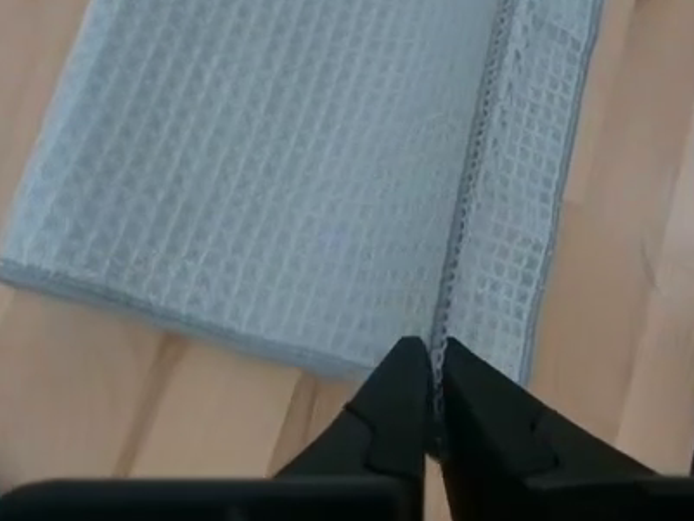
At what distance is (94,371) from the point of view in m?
0.180

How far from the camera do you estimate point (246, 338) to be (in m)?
0.189

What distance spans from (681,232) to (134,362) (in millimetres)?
233

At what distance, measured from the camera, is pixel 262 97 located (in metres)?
0.196

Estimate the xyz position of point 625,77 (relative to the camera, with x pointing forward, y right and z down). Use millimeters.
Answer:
(244, 125, -82)

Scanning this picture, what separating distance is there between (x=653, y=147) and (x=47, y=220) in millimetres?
242

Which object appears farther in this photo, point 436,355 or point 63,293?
point 63,293

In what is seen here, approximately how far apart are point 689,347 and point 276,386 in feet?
0.604

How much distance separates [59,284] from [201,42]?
91 millimetres

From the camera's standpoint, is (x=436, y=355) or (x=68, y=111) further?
(x=68, y=111)

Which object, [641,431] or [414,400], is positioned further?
[641,431]

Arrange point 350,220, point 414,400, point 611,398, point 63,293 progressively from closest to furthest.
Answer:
1. point 414,400
2. point 63,293
3. point 350,220
4. point 611,398

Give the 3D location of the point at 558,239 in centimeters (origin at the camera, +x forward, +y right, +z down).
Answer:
(22.7, 8.8, -0.9)

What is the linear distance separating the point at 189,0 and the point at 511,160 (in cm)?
13.2

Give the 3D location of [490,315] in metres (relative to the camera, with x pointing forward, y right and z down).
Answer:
(0.216, 0.056, 0.022)

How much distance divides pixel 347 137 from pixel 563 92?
0.101 metres

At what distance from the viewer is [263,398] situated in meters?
0.192

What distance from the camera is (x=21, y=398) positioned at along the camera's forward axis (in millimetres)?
174

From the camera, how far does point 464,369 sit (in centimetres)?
8.8

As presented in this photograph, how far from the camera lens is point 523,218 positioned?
22.3 centimetres

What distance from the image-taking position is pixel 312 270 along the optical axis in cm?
19.6

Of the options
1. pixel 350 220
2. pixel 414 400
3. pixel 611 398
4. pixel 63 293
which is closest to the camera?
pixel 414 400

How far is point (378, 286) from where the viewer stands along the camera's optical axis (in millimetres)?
201
